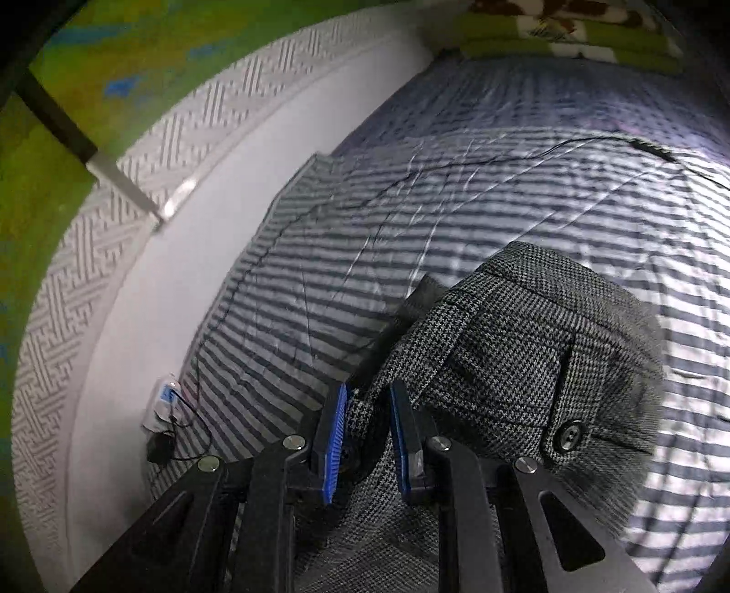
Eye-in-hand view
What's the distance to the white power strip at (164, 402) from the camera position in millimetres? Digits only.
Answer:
414
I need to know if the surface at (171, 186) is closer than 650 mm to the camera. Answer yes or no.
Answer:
Yes
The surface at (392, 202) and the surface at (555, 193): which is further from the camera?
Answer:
surface at (392, 202)
